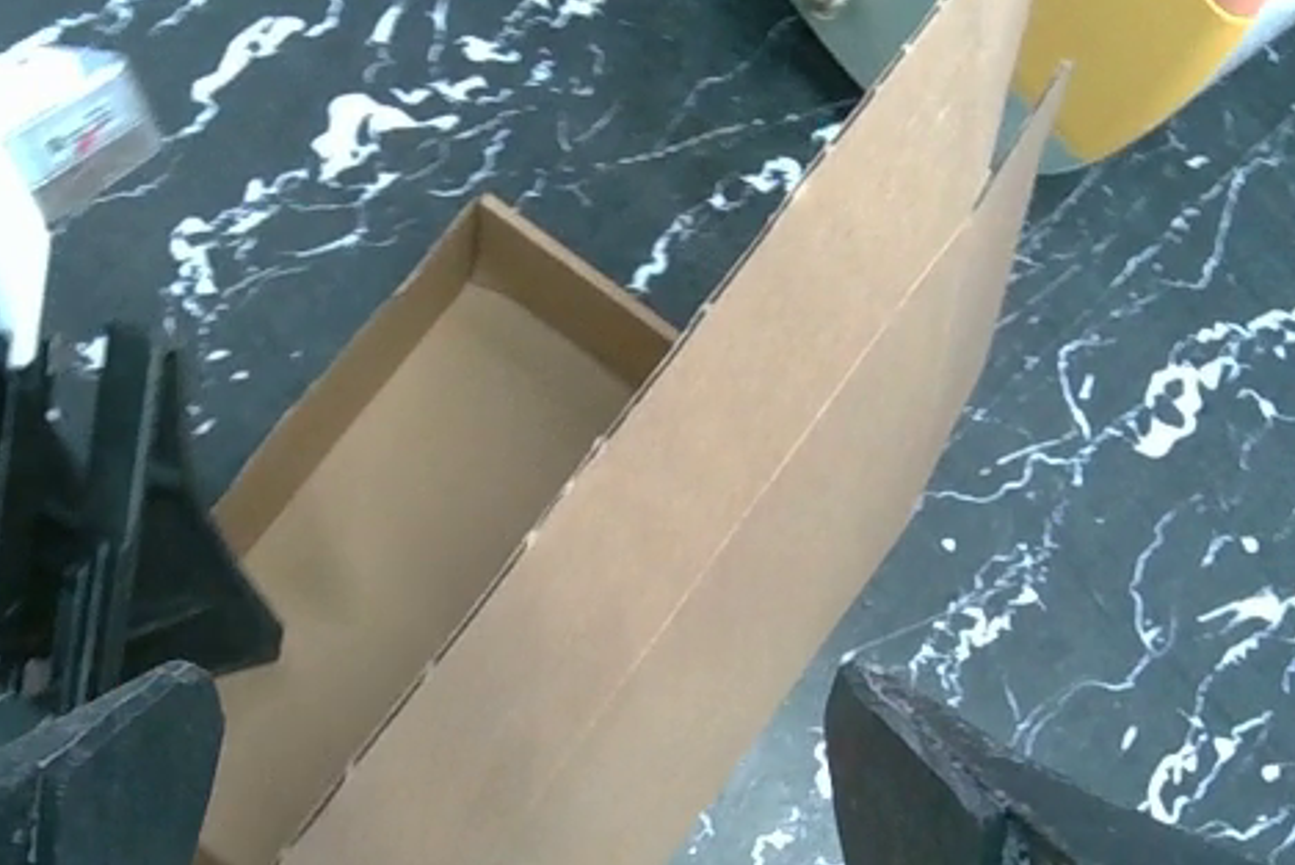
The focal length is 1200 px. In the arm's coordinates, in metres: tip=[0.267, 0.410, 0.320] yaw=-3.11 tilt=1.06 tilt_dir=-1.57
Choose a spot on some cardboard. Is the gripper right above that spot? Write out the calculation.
Cardboard: at (561, 554)
Spot straight below the gripper: (506, 747)
Error right in the picture ≈ 0.008 m
Error up in the picture ≈ 0.025 m
Picture right, in the arm's axes = (cos(yaw), sin(yaw)) = (cos(-3.11), sin(-3.11)) = (-1.000, -0.032)
Picture up, in the arm's axes = (-sin(yaw), cos(yaw)) = (0.032, -1.000)
Move = error right · picture right + error up · picture up = 0.008 · (-1.000, -0.032) + 0.025 · (0.032, -1.000) = (-0.007, -0.025) m
Goal = tip + move = (0.267, 0.410) + (-0.007, -0.025) = (0.260, 0.385) m
Distance to move = √((-0.007)² + (-0.025)²) = 0.026 m
Lined up (within 0.02 m)? 0.026 ≥ 0.02, so no
